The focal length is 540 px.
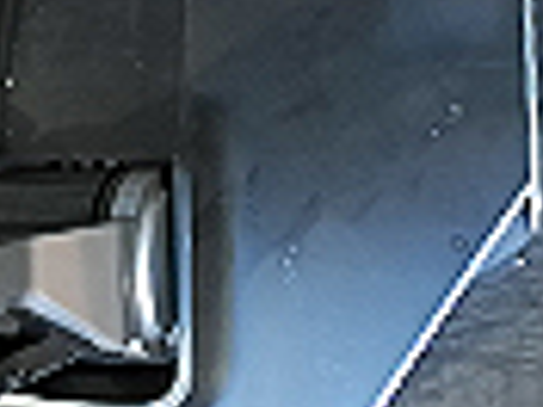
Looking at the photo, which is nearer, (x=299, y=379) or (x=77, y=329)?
(x=77, y=329)

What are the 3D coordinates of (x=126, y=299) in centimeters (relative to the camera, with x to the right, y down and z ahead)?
(-8.6, 5.7, 31.1)

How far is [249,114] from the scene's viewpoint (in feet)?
1.315

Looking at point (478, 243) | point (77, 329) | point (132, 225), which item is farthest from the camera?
point (478, 243)

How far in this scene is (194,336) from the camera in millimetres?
380

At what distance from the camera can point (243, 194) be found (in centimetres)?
39.9

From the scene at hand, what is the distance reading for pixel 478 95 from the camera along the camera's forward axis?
15.26 inches

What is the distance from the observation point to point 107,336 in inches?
11.50

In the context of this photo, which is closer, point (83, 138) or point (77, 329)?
point (77, 329)

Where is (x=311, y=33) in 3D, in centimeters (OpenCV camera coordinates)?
(2.8, -12.3, 39.8)

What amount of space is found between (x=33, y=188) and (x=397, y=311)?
25.9 centimetres

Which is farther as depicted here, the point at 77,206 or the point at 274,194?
the point at 274,194

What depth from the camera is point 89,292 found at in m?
0.275

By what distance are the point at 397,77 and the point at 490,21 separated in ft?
0.221

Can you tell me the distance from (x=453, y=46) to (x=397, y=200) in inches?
4.36

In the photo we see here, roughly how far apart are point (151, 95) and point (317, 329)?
8.82 inches

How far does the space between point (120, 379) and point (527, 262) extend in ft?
1.622

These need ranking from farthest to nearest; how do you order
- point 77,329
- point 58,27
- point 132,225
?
point 58,27 > point 132,225 > point 77,329

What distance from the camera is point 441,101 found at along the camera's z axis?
1.277 ft

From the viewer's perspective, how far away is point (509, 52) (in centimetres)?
38.6

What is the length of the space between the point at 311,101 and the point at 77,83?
202mm

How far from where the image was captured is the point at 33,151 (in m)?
0.438

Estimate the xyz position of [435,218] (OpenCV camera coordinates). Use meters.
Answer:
(0.107, 0.010, 0.388)
